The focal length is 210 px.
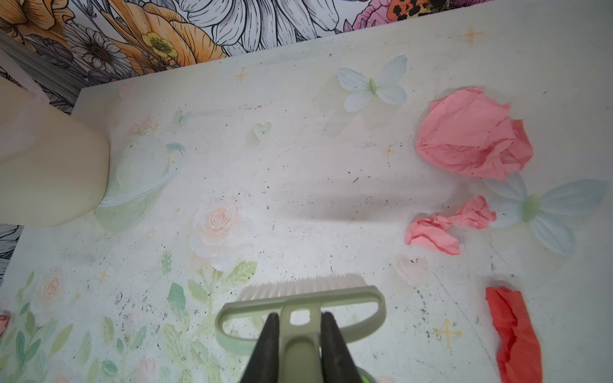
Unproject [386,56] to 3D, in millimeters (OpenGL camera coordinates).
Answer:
(134, 214, -336)

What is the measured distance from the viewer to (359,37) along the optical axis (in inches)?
14.19

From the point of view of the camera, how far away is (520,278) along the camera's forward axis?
22.1cm

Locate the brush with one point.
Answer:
(298,296)

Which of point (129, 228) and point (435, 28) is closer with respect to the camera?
point (435, 28)

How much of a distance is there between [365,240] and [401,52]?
0.912 feet

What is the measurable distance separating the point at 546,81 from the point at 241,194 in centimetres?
42.3

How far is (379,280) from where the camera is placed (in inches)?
10.12

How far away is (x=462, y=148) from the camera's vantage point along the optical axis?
25.3 centimetres

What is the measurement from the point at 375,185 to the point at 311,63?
240mm

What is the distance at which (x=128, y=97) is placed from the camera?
0.512m

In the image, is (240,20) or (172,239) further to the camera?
(240,20)

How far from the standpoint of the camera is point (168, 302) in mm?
333

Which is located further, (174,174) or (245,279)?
(174,174)

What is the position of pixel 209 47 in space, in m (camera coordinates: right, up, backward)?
(-0.191, 0.305, -0.449)

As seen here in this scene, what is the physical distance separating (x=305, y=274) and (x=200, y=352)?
179 millimetres

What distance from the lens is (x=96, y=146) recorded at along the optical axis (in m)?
0.446

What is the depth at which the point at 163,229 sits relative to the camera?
0.375 metres
